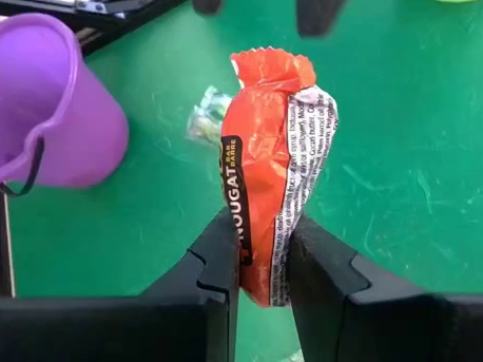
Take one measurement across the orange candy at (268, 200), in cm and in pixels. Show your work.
Physical span ≈ 6.5 cm
Edge pixels: (255, 302), (289, 53)
Span in the image = √((289 - 255)² + (302 - 53)²) = 251 px
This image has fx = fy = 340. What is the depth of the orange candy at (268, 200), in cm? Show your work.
Depth = focal length × physical span / span in the image = 340 × 6.5 / 251 = 8.8 cm
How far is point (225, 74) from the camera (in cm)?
39.6
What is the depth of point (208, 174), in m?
0.363
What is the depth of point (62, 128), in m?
0.276
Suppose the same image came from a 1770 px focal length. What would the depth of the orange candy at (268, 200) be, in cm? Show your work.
Depth = focal length × physical span / span in the image = 1770 × 6.5 / 251 = 45.8 cm
